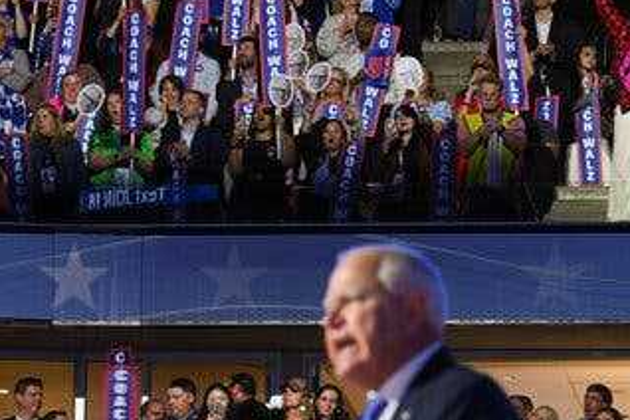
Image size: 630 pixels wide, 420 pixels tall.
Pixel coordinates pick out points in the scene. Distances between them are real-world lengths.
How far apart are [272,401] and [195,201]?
179cm

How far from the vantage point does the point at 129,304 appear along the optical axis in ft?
86.5

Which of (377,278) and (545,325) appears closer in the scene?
(377,278)

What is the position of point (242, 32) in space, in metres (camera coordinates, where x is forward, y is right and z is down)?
(26.74, -0.59, -1.45)

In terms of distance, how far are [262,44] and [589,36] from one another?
3786 mm

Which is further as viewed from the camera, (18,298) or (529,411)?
(18,298)

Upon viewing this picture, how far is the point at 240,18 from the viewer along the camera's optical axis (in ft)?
87.9

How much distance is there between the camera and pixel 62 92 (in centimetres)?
2566

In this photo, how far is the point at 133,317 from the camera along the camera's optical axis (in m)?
26.3

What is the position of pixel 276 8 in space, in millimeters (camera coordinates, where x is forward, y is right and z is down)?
(25998, -307, -1596)

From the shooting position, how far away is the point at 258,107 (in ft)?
81.9

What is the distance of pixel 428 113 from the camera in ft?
81.5

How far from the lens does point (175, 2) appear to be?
91.6 ft

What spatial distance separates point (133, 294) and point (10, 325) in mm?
2143

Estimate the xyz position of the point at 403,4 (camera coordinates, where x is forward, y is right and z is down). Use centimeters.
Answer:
(2795, 75, -175)

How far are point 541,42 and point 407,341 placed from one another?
19935 millimetres

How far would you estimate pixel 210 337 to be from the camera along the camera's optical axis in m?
28.6

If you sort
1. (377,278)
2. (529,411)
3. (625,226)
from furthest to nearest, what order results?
(625,226) > (529,411) > (377,278)

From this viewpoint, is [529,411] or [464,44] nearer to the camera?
[529,411]

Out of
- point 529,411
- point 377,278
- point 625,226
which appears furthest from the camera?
point 625,226

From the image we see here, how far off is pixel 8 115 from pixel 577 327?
5505mm

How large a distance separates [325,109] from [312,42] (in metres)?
1.59

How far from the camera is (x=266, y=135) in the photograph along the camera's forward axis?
24.7 metres
